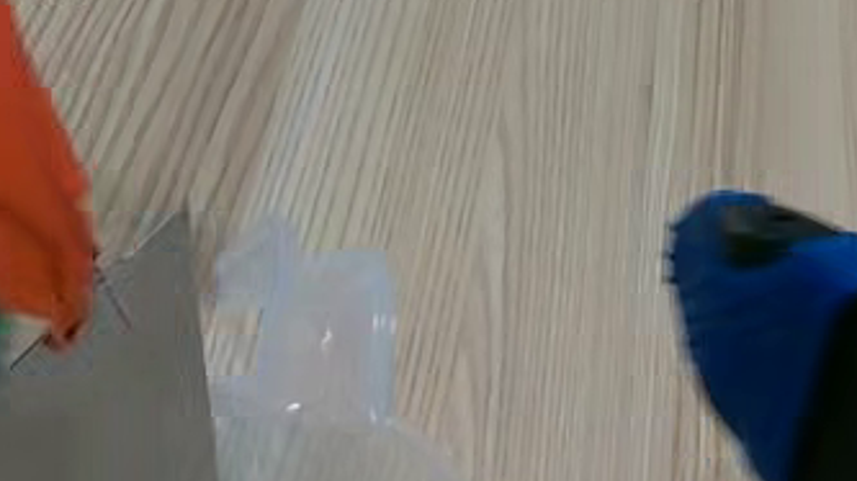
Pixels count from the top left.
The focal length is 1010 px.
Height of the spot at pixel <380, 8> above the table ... 0 mm
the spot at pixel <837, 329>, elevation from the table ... 201 mm
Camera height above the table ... 261 mm
